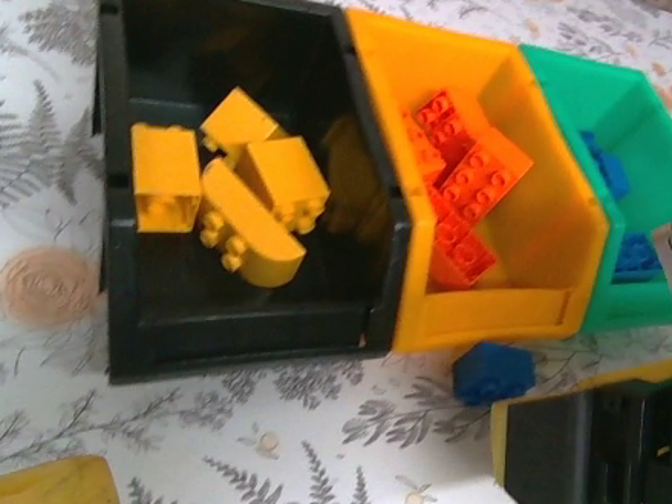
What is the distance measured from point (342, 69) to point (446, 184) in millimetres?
95

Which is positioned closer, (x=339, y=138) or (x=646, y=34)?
(x=339, y=138)

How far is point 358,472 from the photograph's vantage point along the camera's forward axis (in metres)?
0.272

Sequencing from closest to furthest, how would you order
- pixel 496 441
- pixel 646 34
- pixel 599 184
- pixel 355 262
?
1. pixel 496 441
2. pixel 355 262
3. pixel 599 184
4. pixel 646 34

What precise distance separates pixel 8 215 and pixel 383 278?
171 millimetres

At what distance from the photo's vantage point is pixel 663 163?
39.3 centimetres

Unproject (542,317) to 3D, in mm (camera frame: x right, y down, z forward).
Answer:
(111, 36, 311)

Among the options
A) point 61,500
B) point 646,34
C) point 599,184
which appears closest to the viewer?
point 61,500

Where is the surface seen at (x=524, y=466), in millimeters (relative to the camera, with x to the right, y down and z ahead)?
(73, 83, 223)

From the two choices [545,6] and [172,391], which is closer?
[172,391]

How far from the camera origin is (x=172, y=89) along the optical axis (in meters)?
0.338

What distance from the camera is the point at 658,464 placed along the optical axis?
190 millimetres

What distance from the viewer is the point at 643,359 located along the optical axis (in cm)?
37.4

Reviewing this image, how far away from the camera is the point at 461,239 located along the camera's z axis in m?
0.342

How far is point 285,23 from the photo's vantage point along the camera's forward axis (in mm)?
313

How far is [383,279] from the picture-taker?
263mm

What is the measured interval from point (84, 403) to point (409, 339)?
0.140 m

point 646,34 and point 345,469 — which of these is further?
point 646,34

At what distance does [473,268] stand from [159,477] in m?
0.192

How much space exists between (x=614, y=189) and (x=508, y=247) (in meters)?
0.109

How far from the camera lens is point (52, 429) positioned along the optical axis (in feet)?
0.795

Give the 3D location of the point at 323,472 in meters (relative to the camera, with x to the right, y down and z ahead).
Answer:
(-0.005, 0.099, 0.267)
